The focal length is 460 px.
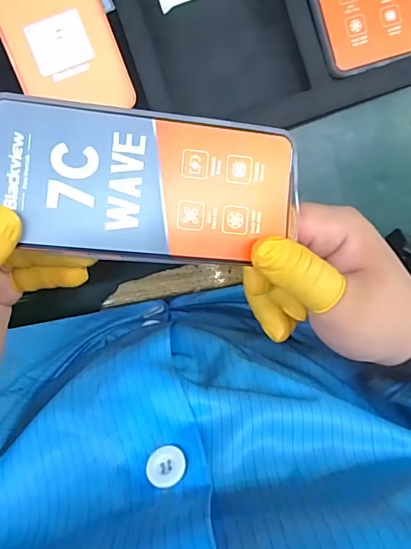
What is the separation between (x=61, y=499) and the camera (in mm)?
248

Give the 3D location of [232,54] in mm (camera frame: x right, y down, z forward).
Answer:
(21, -170, 342)

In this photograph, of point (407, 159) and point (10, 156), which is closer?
point (10, 156)

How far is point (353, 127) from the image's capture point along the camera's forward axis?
0.363 m

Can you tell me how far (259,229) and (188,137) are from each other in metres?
0.063

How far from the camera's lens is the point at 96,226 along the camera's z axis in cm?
23.1

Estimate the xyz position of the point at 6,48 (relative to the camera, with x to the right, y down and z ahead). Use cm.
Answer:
(-14.3, -16.2, 30.9)

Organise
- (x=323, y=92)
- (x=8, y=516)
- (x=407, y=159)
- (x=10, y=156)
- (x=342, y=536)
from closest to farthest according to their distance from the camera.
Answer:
(x=342, y=536), (x=10, y=156), (x=8, y=516), (x=323, y=92), (x=407, y=159)

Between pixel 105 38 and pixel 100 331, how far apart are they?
0.242 meters

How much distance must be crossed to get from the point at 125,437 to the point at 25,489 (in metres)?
0.059

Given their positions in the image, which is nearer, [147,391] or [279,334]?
[147,391]

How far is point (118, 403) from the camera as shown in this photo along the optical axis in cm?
26.4

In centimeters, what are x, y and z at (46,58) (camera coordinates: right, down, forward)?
(-11.6, -15.6, 31.5)

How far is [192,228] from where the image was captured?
0.796 feet

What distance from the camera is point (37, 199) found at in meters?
0.224

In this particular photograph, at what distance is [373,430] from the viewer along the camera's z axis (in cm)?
26.4

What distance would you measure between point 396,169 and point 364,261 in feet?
0.494

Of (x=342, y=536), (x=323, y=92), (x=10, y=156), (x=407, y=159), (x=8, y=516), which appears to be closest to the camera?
(x=342, y=536)

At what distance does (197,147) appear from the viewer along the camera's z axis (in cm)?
24.0

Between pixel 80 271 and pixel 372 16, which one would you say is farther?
pixel 372 16

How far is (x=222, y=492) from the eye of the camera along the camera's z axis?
0.780 ft

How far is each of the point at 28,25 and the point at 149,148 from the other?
165mm
